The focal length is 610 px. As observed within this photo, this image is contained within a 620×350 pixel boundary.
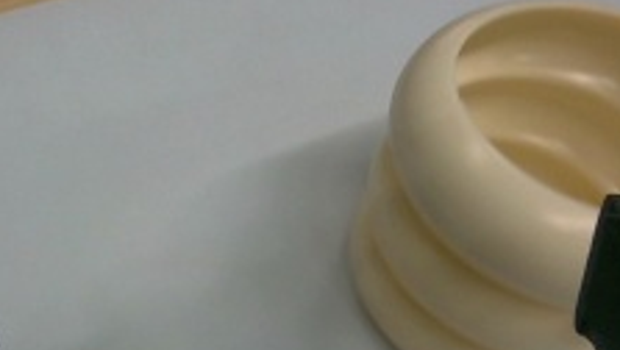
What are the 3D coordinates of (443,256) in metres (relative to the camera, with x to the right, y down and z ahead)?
(0.036, 0.023, 0.175)

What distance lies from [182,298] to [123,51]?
14.3 centimetres

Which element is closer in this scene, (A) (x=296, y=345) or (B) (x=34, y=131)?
(A) (x=296, y=345)

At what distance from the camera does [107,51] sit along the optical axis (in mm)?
301

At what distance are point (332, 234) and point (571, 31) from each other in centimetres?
11.1

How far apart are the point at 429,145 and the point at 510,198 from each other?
24mm

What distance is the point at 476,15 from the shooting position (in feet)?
0.622

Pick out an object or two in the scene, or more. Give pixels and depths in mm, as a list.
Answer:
- holder (565, 198): 149 mm

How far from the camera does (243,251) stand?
0.240 metres

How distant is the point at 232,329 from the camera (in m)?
0.220

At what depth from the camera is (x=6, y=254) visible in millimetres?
226

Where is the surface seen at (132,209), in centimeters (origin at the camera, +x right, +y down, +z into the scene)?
(-7.5, 1.5, 24.5)

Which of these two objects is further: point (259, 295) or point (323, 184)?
point (323, 184)

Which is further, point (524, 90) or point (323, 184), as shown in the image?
point (323, 184)

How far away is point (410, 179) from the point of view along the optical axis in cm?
16.7

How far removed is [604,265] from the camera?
0.090 meters

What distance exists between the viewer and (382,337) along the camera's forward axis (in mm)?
226

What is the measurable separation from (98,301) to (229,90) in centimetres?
12.2
